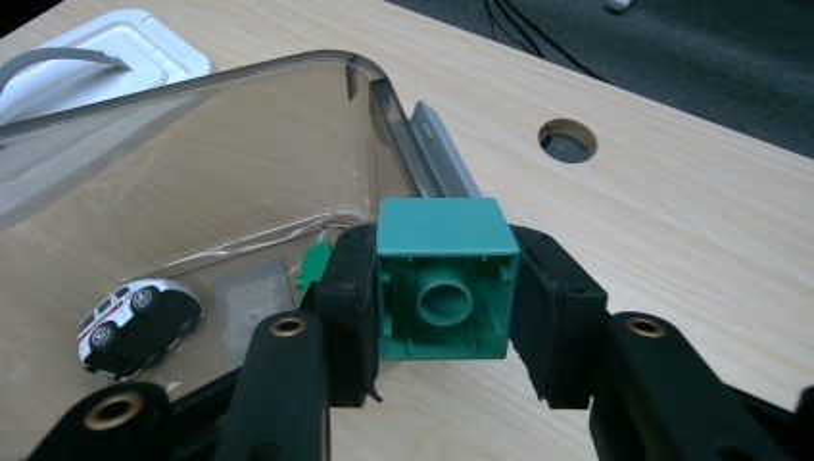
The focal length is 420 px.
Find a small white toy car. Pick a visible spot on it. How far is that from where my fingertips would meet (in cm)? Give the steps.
Where the fingertips would meet: pixel (439, 254), depth ~ 11.2 cm
Small white toy car: pixel (135, 321), depth ~ 24.1 cm
Ahead = object depth - fingertip depth = 24.1 - 11.2 = 12.9 cm
Right of the fingertips ~ -16.6 cm
Down from the fingertips ~ 4.7 cm
Total distance = sqrt(ahead**2 + right**2 + down**2) = sqrt(12.9**2 + (-16.6)**2 + 4.7**2) = 21.5 cm
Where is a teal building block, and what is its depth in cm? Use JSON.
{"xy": [444, 279], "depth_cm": 8.6}
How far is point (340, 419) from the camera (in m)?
0.25
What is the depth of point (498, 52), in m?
0.41
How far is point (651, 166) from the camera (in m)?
0.34
